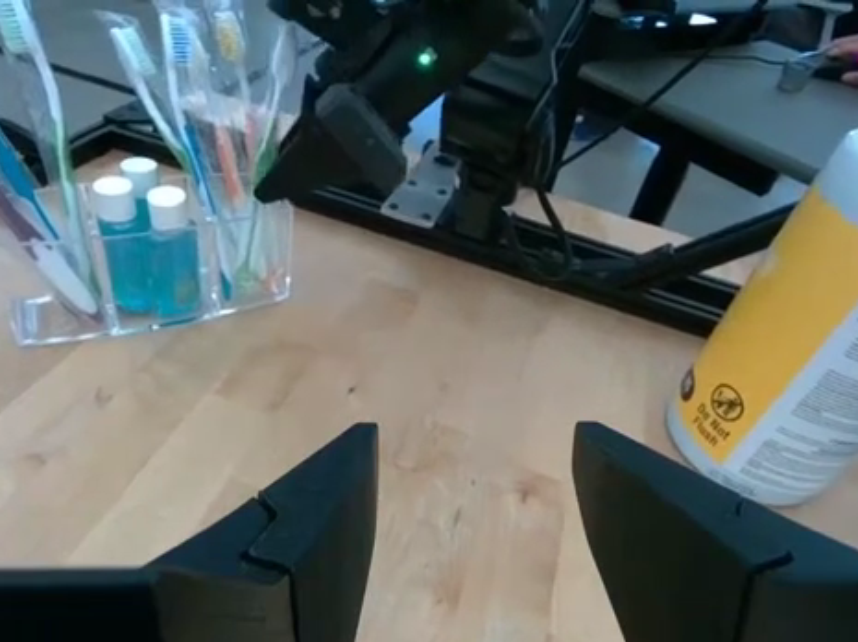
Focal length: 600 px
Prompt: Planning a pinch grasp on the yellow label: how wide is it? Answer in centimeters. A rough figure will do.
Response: Approximately 6 cm

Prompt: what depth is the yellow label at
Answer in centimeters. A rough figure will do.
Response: Approximately 30 cm

